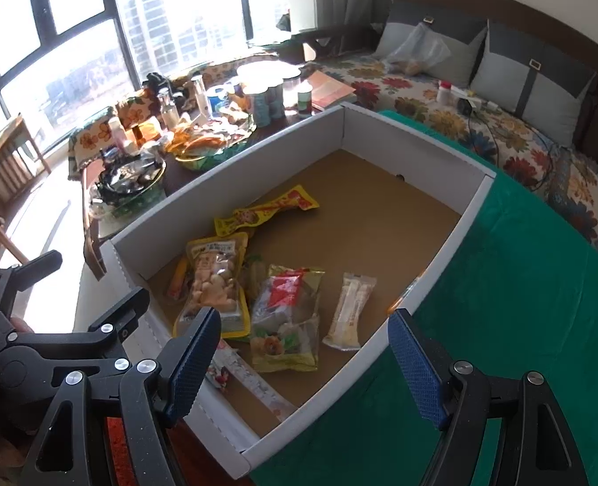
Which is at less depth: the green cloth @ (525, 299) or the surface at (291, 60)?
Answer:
the green cloth @ (525, 299)
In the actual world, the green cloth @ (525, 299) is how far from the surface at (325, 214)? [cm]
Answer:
about 35.7 cm
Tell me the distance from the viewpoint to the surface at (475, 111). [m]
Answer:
about 0.799 m
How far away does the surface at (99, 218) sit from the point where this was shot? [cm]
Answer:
about 53.4 cm
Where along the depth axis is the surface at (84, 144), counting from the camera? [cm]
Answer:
about 80.7 cm
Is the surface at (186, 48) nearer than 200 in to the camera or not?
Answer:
yes
